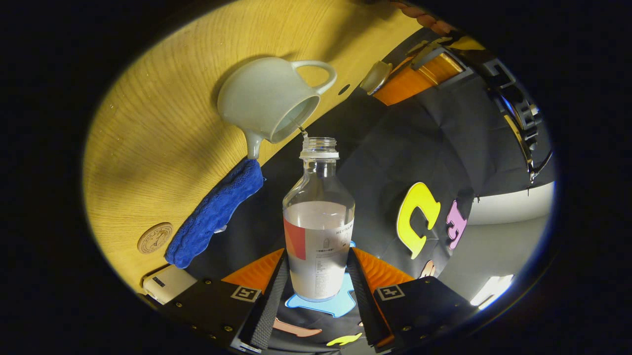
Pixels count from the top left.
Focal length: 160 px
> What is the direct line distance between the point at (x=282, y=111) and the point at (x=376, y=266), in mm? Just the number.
141
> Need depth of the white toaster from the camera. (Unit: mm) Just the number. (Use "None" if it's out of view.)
None
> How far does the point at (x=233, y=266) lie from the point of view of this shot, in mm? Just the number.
355
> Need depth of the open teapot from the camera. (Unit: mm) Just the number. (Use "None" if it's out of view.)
87
